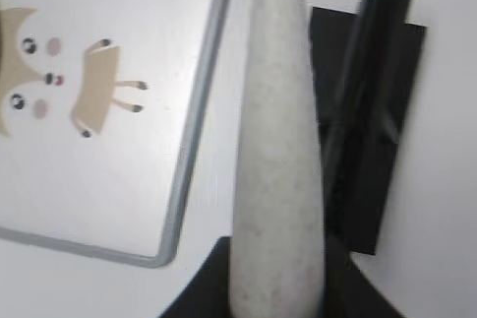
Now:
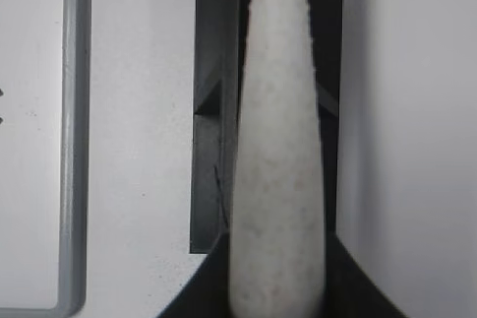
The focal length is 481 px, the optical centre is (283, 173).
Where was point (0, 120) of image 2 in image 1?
[141, 108]
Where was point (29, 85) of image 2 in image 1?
[167, 85]
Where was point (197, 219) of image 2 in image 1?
hidden
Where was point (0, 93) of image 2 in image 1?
[145, 87]
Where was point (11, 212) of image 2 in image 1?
[136, 178]
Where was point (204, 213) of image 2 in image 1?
hidden
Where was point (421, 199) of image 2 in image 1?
[454, 225]
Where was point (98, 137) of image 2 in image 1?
[210, 133]
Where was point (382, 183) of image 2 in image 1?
[424, 207]
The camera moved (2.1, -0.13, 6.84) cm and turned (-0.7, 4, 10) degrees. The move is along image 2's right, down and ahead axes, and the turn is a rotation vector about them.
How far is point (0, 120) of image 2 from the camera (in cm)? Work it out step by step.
Same point in image 1: (141, 108)
Lens distortion: small
With the camera's turn undone = (141, 108) rotated by (0.7, -4, -10) degrees = (94, 130)
Shift in x = 94 - 0 = 94 px
Pixels from centre = 94 - 283 = -189 px
Depth = (focal length * move right - pixels from centre * move ahead) / shift = (481 * 2.1 - (-189) * 6.84) / 94 = (1010.1 - (-1292.76)) / 94 = 2302.86 / 94 = 24.5 cm
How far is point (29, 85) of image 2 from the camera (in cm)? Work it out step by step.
Same point in image 1: (167, 85)
Lens distortion: small
With the camera's turn undone = (167, 85) rotated by (0.7, -4, -10) degrees = (116, 102)
Shift in x = 116 - 29 = 87 px
Pixels from centre = 116 - 283 = -167 px
Depth = (focal length * move right - pixels from centre * move ahead) / shift = (481 * 2.1 - (-167) * 6.84) / 87 = (1010.1 - (-1142.28)) / 87 = 2152.38 / 87 = 24.7 cm
